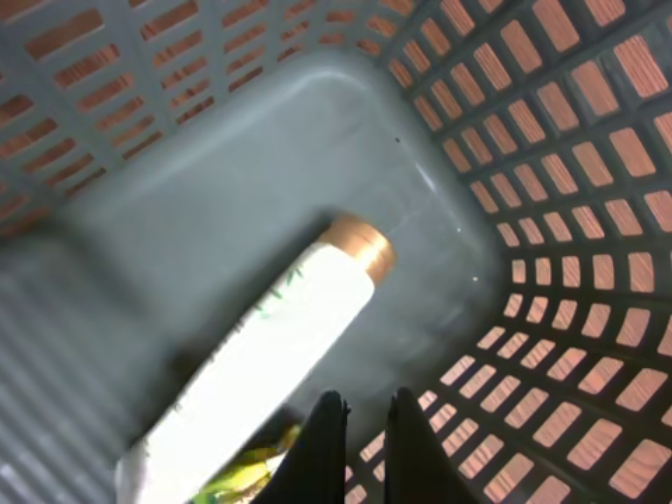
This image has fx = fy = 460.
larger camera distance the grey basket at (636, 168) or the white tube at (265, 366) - The white tube
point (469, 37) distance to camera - 9.4 inches
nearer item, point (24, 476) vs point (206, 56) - Point (206, 56)
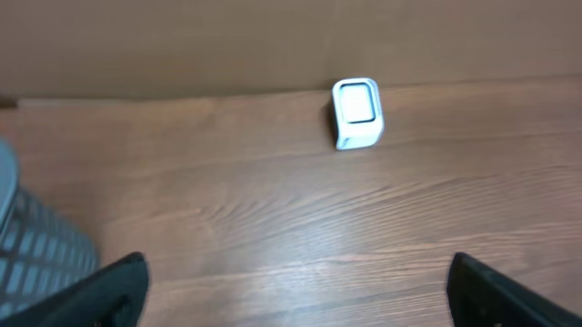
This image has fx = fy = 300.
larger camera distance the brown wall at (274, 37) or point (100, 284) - The brown wall at (274, 37)
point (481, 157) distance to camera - 25.9 inches
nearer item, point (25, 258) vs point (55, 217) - Point (25, 258)
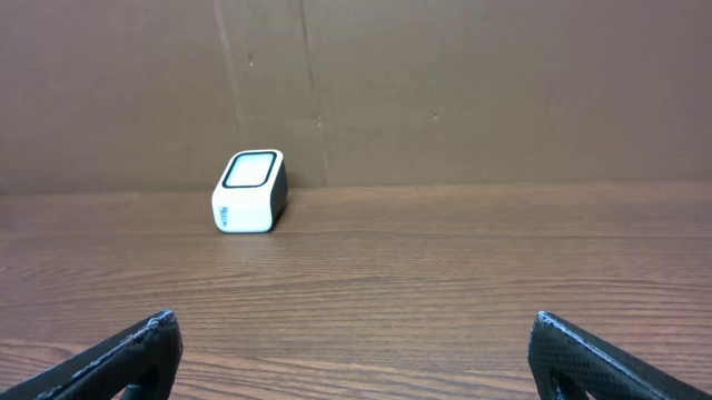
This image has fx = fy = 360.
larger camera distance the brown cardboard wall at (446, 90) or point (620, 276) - The brown cardboard wall at (446, 90)
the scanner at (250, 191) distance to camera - 20.4 inches
